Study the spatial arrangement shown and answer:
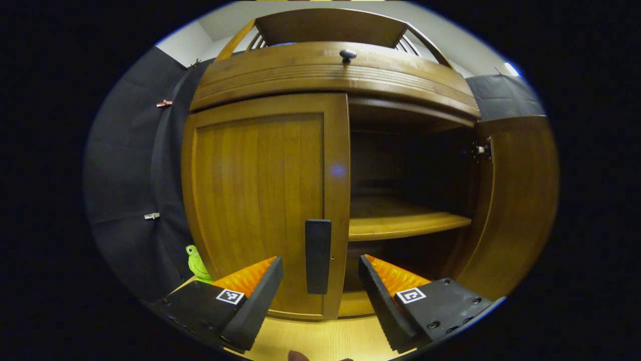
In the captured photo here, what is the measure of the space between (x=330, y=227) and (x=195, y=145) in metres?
0.25

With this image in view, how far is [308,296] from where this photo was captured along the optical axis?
0.23 metres

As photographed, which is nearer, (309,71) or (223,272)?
(309,71)

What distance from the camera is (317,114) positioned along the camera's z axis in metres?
0.19

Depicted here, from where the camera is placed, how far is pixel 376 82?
0.577 ft

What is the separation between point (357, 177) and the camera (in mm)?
551

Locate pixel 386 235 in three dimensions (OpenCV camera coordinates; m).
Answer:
(0.103, 0.089, 0.218)

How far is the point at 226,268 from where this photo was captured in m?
0.22

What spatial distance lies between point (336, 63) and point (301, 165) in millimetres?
187

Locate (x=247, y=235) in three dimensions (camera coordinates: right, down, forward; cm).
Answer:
(-10.9, 8.8, 21.3)

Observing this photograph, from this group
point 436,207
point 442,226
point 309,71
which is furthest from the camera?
point 436,207

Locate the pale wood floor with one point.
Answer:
(315, 341)

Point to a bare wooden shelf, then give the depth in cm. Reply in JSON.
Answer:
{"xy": [405, 223], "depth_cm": 24.9}

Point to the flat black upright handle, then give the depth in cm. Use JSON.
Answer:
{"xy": [318, 255], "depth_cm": 17.4}

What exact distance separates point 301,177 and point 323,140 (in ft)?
0.20

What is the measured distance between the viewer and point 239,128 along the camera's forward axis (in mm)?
193

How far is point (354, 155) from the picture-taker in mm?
540

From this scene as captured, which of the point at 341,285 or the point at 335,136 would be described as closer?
the point at 335,136

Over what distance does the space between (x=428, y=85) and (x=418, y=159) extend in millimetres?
319

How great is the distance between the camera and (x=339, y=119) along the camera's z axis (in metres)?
0.19

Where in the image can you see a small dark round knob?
(347, 54)
